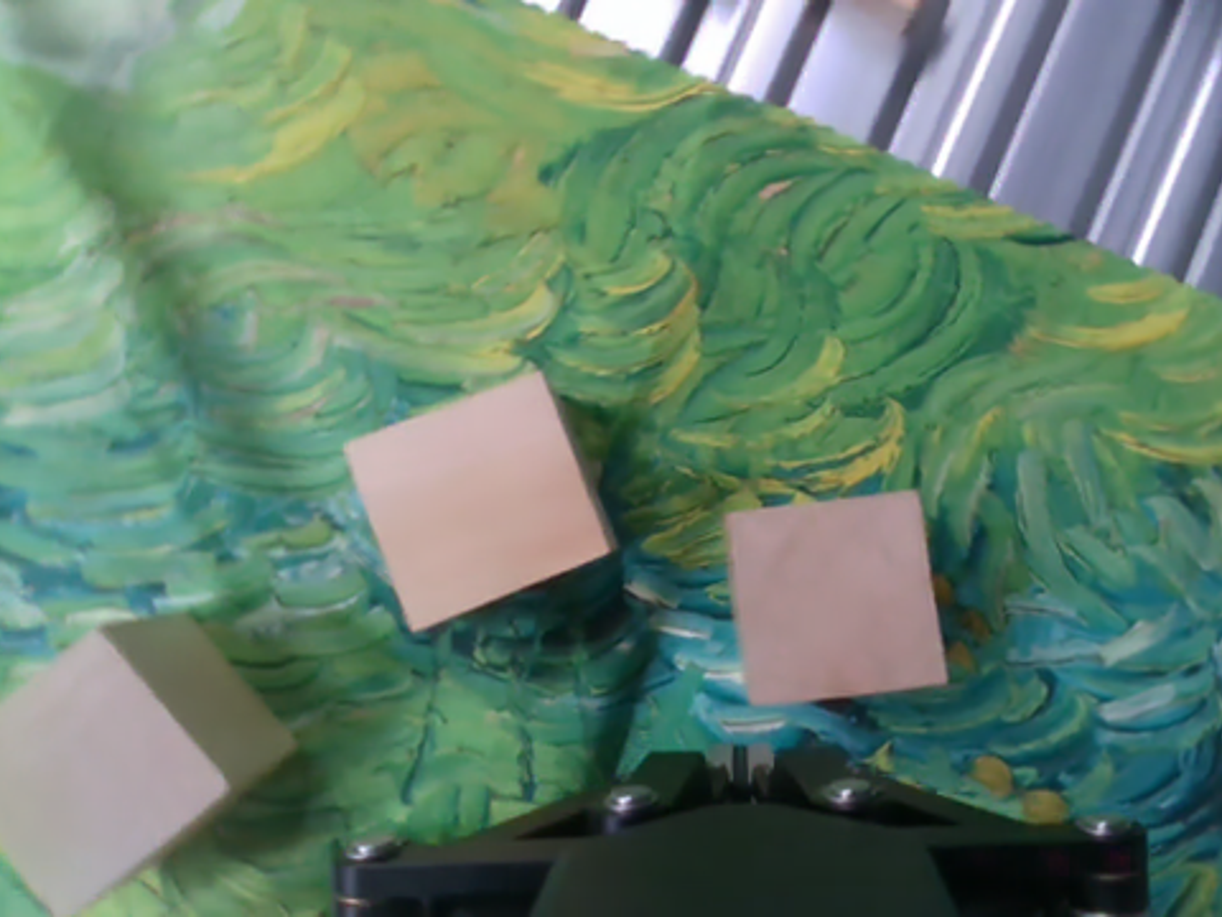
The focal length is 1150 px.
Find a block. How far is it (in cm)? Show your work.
Position in the image: (123, 747)
Edge pixels: (46, 669), (181, 839)
Size in pixels = sqrt((181 - 46)^2 + (839 - 669)^2) = 217 px
Physical size ≈ 6.0 cm
Depth = focal length * physical size / size in pixels = 1150 * 6.0 / 217 = 31.8 cm
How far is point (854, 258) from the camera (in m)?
0.407
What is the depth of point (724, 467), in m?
0.395
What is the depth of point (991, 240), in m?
0.411
